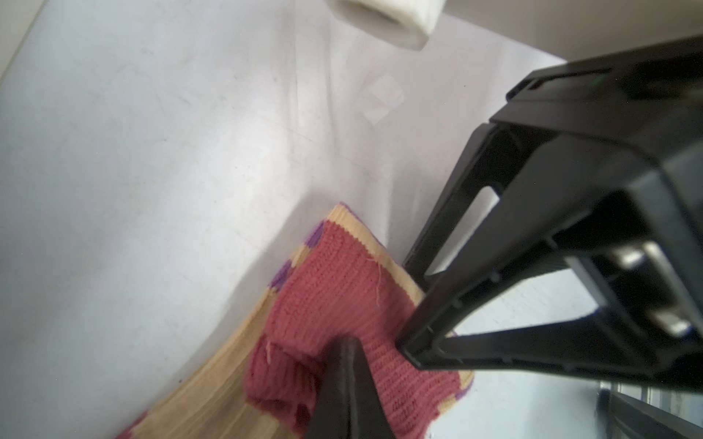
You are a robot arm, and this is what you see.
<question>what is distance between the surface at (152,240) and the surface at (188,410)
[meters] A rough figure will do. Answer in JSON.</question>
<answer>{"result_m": 0.06}</answer>
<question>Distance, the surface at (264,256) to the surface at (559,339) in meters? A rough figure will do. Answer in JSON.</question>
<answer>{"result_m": 0.11}</answer>
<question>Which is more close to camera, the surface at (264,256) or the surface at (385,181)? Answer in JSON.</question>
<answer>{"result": "surface at (264,256)"}</answer>
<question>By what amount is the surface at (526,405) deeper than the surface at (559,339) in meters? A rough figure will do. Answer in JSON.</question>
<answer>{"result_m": 0.06}</answer>
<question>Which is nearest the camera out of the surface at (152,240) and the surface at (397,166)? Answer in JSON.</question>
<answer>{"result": "surface at (152,240)"}</answer>
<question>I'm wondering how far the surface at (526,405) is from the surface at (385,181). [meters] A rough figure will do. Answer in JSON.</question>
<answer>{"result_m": 0.14}</answer>
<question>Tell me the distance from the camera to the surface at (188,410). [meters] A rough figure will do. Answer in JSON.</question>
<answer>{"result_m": 0.09}</answer>
